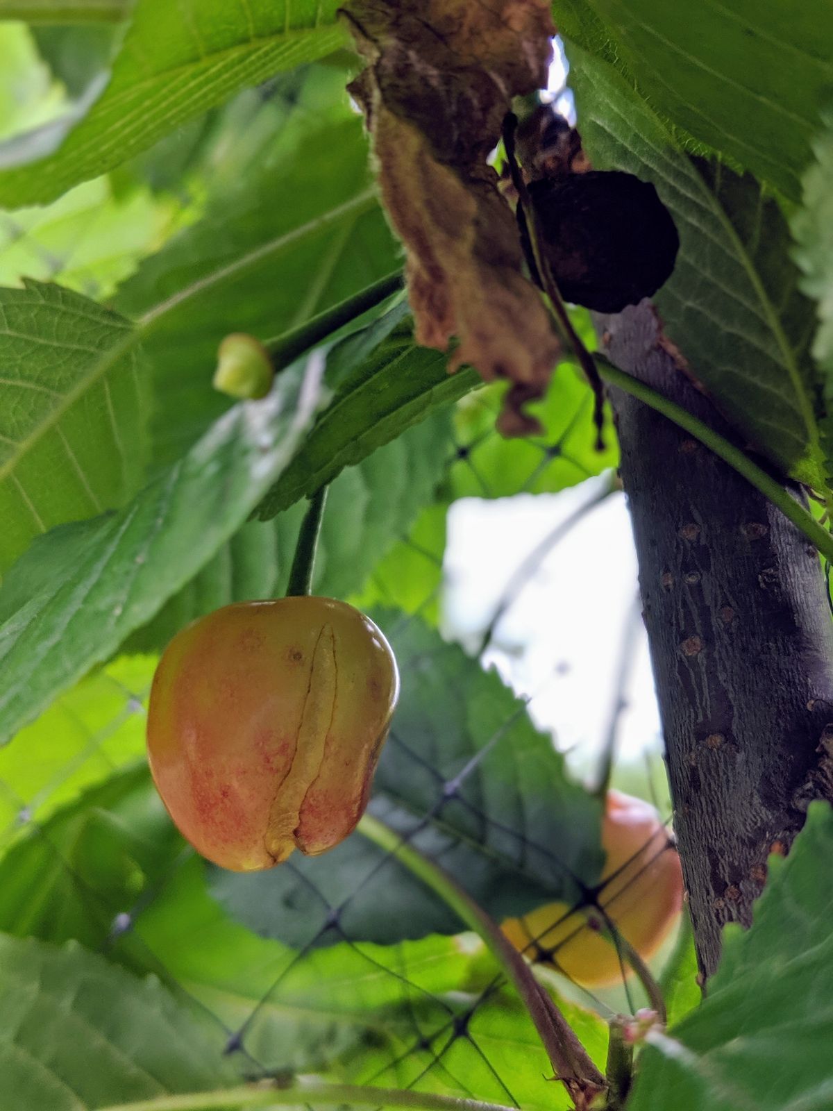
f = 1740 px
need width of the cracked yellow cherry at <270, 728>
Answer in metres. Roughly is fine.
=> Approximately 0.02 metres
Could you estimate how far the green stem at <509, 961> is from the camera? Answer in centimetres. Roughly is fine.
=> Approximately 18 centimetres
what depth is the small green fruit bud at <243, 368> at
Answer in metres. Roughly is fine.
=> Approximately 0.13 metres
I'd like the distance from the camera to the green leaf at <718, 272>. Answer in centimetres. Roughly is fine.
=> Approximately 16 centimetres
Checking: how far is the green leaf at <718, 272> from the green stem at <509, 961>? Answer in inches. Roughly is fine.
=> Approximately 3 inches
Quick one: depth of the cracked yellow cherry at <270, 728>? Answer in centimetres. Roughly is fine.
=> Approximately 16 centimetres
